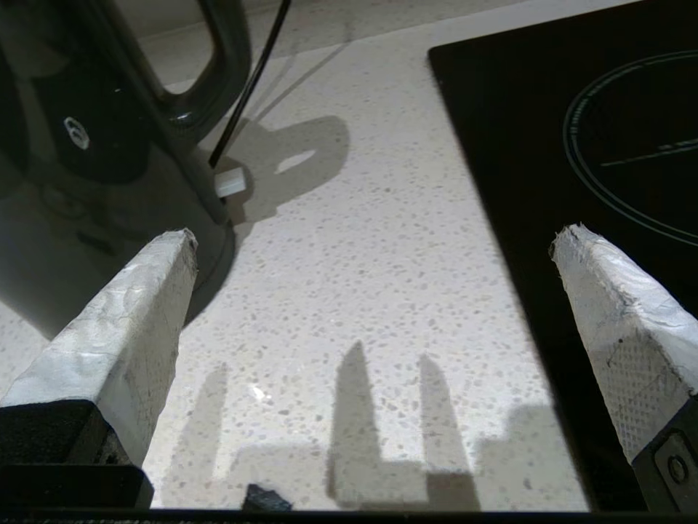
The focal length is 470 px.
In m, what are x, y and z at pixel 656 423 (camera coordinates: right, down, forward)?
(0.055, 0.029, 0.085)

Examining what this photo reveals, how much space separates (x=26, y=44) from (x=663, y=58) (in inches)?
16.38

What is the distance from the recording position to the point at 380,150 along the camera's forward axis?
1.218ft

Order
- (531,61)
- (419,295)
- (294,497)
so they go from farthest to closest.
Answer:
(531,61)
(419,295)
(294,497)

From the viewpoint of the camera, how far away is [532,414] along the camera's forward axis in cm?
22.9

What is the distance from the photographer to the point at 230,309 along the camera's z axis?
0.977 ft

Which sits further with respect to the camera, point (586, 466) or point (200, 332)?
point (200, 332)

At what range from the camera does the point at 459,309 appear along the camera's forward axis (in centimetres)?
27.1

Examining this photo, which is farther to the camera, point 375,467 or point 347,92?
point 347,92

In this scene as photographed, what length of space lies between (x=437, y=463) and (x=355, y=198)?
0.618 ft

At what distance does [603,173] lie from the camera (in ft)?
1.01

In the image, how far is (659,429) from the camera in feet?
0.28

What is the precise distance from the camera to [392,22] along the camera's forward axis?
0.46 metres

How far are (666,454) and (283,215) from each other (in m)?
0.29

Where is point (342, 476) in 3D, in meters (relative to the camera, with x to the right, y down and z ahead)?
(-0.003, 0.103, 0.226)

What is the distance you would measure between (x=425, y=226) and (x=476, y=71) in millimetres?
169

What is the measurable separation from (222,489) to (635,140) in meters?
0.33

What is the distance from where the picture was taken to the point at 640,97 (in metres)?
0.35

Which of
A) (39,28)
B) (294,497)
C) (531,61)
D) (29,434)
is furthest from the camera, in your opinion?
(531,61)

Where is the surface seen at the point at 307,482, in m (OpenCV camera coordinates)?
(-0.020, 0.107, 0.226)

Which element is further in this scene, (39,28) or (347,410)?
(347,410)

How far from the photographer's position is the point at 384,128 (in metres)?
0.39

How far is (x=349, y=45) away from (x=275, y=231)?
243mm
